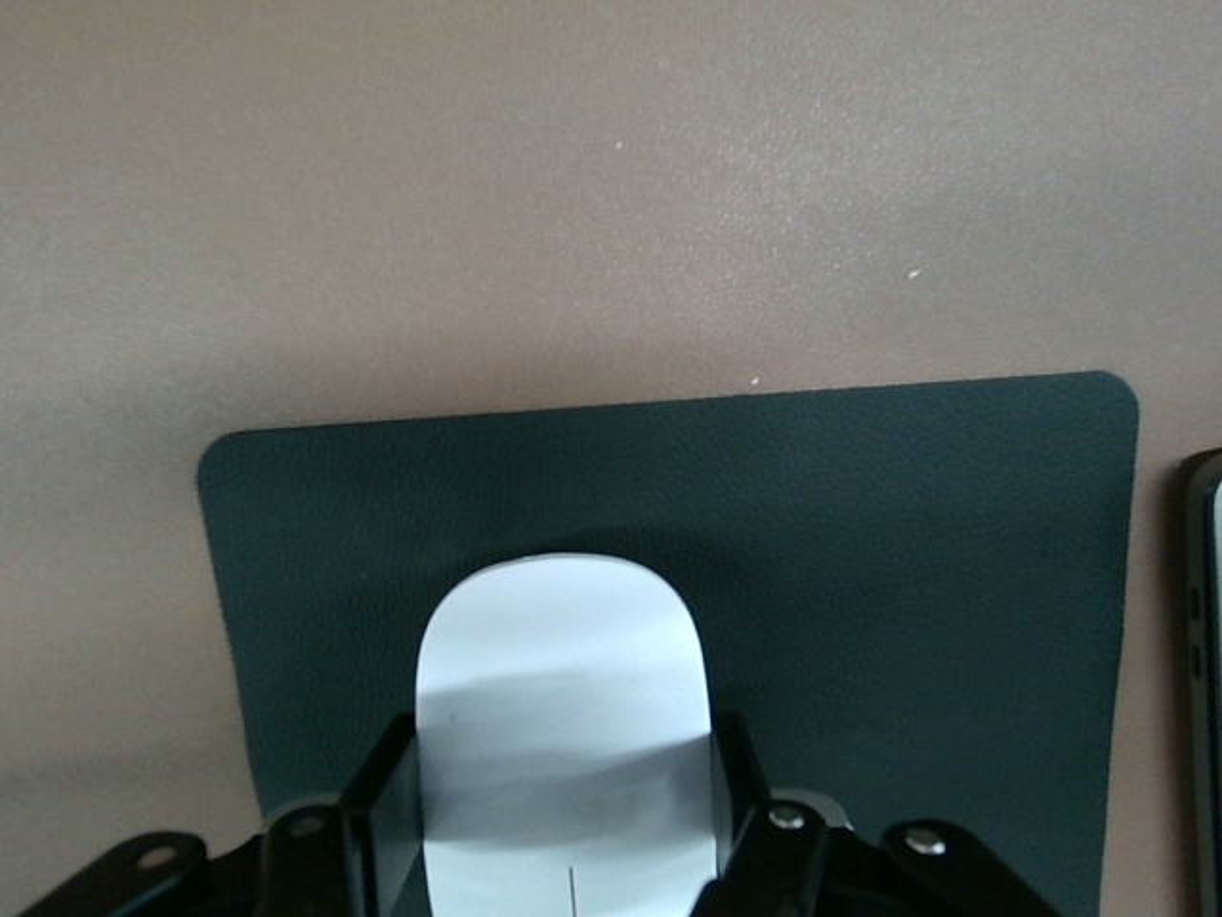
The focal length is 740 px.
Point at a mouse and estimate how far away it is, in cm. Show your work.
Position in the image: (560, 738)
Opposite edges: (417, 735), (713, 735)
Span in pixels = 713 − 417 = 296 px
Actual span ≈ 6.0 cm
Depth = focal length × actual span / span in pixels = 740 × 6.0 / 296 = 15.0 cm
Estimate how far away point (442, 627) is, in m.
0.148
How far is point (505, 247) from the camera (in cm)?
15.5
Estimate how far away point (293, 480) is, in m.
0.163
